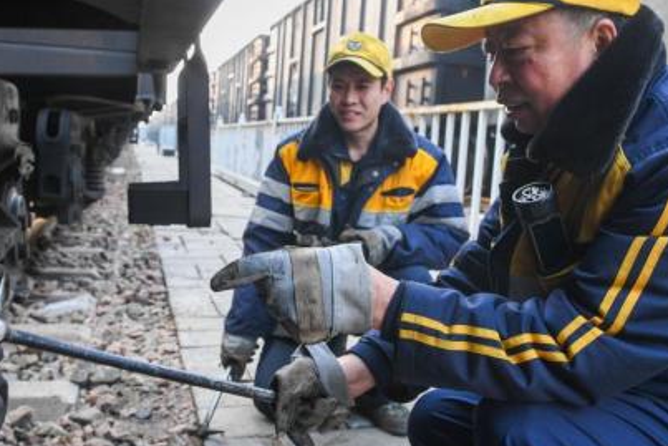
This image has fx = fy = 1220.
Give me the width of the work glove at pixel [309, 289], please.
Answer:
About 0.4 ft, judging by the image.
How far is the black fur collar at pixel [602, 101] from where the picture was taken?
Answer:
5.1 ft from the camera.
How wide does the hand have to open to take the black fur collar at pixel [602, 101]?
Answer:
About 0.3 ft, judging by the image.
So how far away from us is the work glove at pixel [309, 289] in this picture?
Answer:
The camera is 5.2 ft from the work glove at pixel [309, 289].
